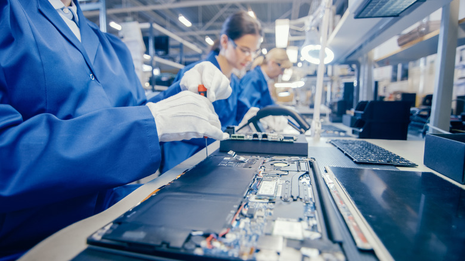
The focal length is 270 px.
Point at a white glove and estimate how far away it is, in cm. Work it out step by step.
Location: (186, 118)
Endpoints: (150, 111), (228, 134)
Size in the image = √((228 - 150)² + (134 - 111)²) = 81 px
Actual size ≈ 16.1 cm
Depth = focal length · actual size / size in the image = 270 · 16.1 / 81 = 53.7 cm
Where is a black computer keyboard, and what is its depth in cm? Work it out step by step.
Location: (369, 152)
Endpoints: (329, 142), (416, 165)
Size in the image = √((416 - 329)² + (165 - 142)²) = 90 px
Actual size ≈ 21.1 cm
Depth = focal length · actual size / size in the image = 270 · 21.1 / 90 = 63.3 cm
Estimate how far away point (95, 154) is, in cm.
41.9
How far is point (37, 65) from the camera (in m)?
0.49
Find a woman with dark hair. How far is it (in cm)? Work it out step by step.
Location: (225, 61)
Endpoints: (163, 171), (250, 16)
Size in the image = √((250 - 163)² + (171 - 16)²) = 178 px
Actual size ≈ 80.4 cm
Depth = focal length · actual size / size in the image = 270 · 80.4 / 178 = 122.0 cm
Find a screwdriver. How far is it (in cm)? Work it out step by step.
Location: (204, 94)
Endpoints: (201, 84), (207, 157)
Size in the image = √((207 - 201)² + (157 - 84)²) = 73 px
Actual size ≈ 15.6 cm
Depth = focal length · actual size / size in the image = 270 · 15.6 / 73 = 57.7 cm
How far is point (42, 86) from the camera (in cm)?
49.1
